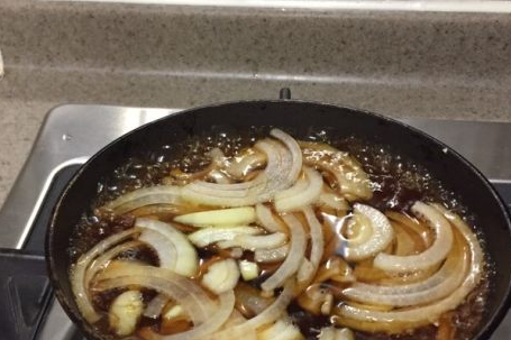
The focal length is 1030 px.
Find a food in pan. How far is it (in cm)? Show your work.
Pixel: (279, 264)
Edges: (73, 250), (487, 277)
Apparent size = √((487 - 73)² + (277 - 250)²) = 415 px
True size ≈ 23.6 cm
Distance = focal length × true size / apparent size = 1030 × 23.6 / 415 = 58.6 cm
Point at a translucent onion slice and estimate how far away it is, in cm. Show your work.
Pixel: (427, 310)
Edges: (359, 329), (482, 253)
Apparent size = √((482 - 359)² + (329 - 253)²) = 145 px
True size ≈ 7.8 cm
Distance = focal length × true size / apparent size = 1030 × 7.8 / 145 = 55.4 cm
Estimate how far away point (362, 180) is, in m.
0.64
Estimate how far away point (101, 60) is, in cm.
83.1
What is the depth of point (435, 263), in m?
0.59
